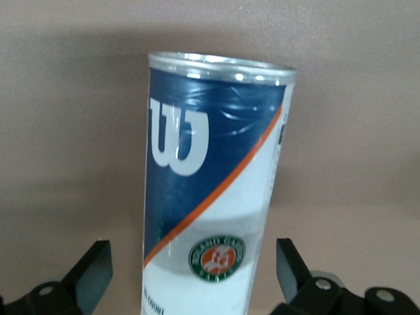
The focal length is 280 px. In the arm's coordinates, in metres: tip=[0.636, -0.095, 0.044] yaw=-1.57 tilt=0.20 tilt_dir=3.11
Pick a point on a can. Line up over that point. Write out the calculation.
Can: at (215, 184)
Where the gripper would land: (194, 244)
Gap right in the picture ≈ 0.012 m
Gap up in the picture ≈ 0.051 m
Picture right, in the arm's axes = (cos(yaw), sin(yaw)) = (cos(-1.57), sin(-1.57)) = (0.001, -1.000)
Picture up, in the arm's axes = (-sin(yaw), cos(yaw)) = (1.000, 0.001)
Move = gap right * picture right + gap up * picture up = 0.012 * (0.001, -1.000) + 0.051 * (1.000, 0.001) = (0.051, -0.012) m
Target = tip + move = (0.636, -0.095) + (0.051, -0.012) = (0.687, -0.107) m
Distance to move = sqrt(0.051^2 + (-0.012)^2) = 0.052 m
Lined up already (within 0.02 m)? 0.052 >= 0.02, so no
